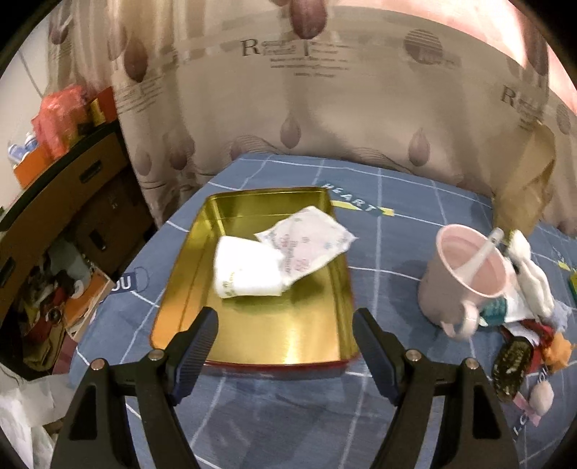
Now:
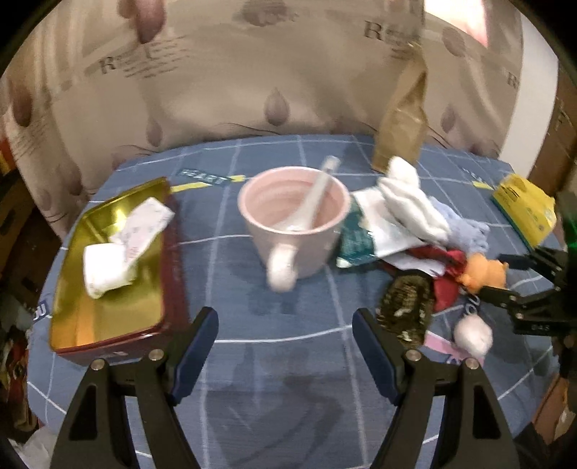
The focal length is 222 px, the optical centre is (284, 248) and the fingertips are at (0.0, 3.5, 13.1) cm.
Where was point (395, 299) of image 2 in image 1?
[509, 359]
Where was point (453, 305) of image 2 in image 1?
[534, 371]
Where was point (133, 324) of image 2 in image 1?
[265, 342]
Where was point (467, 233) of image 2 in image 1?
[559, 314]
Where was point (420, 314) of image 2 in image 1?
[521, 374]
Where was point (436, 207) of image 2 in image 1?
[549, 289]
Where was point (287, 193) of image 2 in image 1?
[454, 248]
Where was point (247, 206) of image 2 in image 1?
[443, 255]
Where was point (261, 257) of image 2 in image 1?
[427, 303]
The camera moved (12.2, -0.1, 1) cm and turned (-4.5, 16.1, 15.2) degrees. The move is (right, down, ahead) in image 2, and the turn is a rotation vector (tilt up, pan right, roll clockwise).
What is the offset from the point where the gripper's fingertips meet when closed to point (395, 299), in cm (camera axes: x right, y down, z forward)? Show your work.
Match in image 1: (509, 359)
Lens distortion: too large to triangulate
Depth by eye ≈ 18.2 cm
Right of the camera ≈ 10.2 cm
Down from the camera ≈ 4.7 cm
From the fingertips = (right, down, depth) − fingertips = (10.2, 4.7, 18.2) − (0.0, 3.5, 13.1) = (10.2, 1.2, 5.1) cm
Between the fingers? no
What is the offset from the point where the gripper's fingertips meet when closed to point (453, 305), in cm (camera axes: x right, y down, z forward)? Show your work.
Match in image 1: (534, 371)
Lens distortion: too large to triangulate
Depth by eye ≈ 19.1 cm
Right of the camera ≈ 19.1 cm
Down from the camera ≈ 6.4 cm
From the fingertips = (right, down, depth) − fingertips = (19.1, 6.4, 19.1) − (0.0, 3.5, 13.1) = (19.1, 2.9, 6.0) cm
Between the fingers? no
